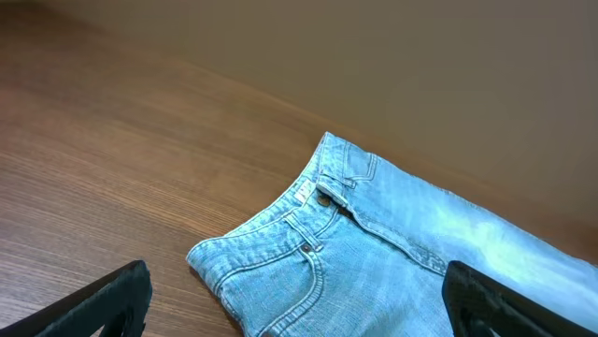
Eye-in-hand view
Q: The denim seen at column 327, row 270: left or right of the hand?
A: right
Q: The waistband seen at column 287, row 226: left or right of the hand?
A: left
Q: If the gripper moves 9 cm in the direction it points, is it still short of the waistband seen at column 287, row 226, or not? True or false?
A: True.
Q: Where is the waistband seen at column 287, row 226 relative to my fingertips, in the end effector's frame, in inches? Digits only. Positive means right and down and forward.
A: (-0.5, 4.8, 7.5)
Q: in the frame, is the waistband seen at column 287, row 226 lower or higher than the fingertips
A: Higher.
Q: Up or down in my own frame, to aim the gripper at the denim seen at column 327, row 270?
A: down
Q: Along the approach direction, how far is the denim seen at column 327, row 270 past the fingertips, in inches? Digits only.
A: 5.9
